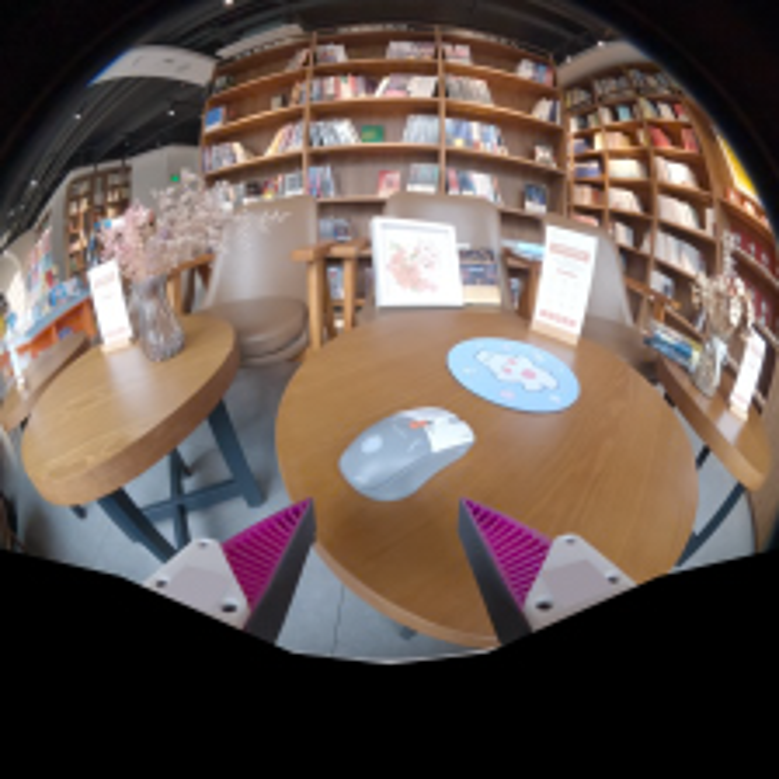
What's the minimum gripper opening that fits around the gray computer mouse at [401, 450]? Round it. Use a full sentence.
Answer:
From the image, the width of the gray computer mouse at [401, 450] is estimated at 6 centimetres.
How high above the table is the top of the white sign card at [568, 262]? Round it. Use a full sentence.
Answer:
Measured up from the table, the highest point of the white sign card at [568, 262] is at 20 centimetres.
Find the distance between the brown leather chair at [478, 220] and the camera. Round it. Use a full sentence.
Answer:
Looking through the camera, the brown leather chair at [478, 220] is about 100 centimetres away.
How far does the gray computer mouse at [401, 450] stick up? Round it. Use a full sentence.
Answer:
In this pose, the height of the gray computer mouse at [401, 450] is 4 centimetres.
